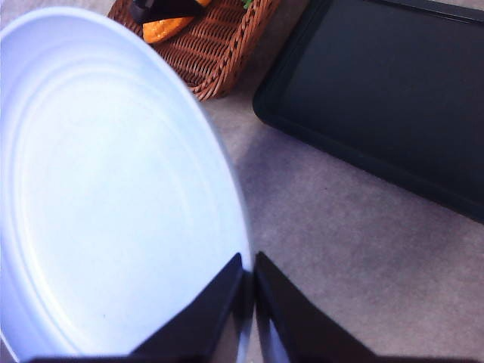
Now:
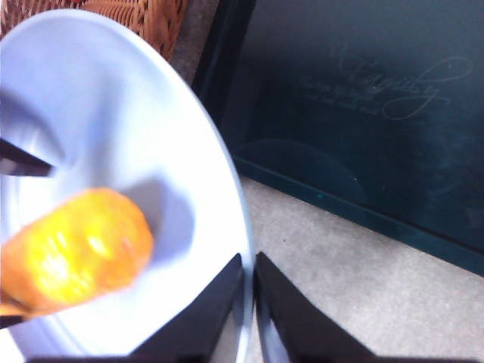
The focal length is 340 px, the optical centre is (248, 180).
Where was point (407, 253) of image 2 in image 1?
[420, 201]
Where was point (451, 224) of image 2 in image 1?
[454, 183]
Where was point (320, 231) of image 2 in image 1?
[356, 182]
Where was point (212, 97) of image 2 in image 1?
[283, 80]
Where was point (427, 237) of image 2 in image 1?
[436, 189]
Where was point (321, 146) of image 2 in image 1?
[366, 123]
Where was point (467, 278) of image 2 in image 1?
[461, 220]
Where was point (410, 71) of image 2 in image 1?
[438, 80]
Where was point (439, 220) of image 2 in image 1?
[446, 179]
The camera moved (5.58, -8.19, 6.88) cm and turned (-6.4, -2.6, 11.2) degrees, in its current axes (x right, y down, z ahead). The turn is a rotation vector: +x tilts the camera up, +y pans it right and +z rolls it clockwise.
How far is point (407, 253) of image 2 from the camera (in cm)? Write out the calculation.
In image 1: (420, 201)
Lens distortion: small
Corrected for the turn = (420, 201) rotated by (6.4, 2.6, -11.2) degrees = (438, 127)
Disparity in y = 127 - 253 = -126 px
Pixels from centre = 127 - 180 = -53 px
Depth = (focal length * move down - pixels from centre * move ahead) / disparity = (340 * (-8.19) - (-53) * 6.88) / (-126) = (-2784.6 - (-364.64)) / (-126) = -2419.96 / (-126) = 19.2 cm
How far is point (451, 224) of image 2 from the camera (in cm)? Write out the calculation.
In image 1: (454, 183)
Lens distortion: small
Corrected for the turn = (454, 183) rotated by (6.4, 2.6, -11.2) degrees = (471, 101)
Disparity in y = 101 - 224 = -123 px
Pixels from centre = 101 - 180 = -79 px
Depth = (focal length * move down - pixels from centre * move ahead) / disparity = (340 * (-8.19) - (-79) * 6.88) / (-123) = (-2784.6 - (-543.52)) / (-123) = -2241.08 / (-123) = 18.2 cm
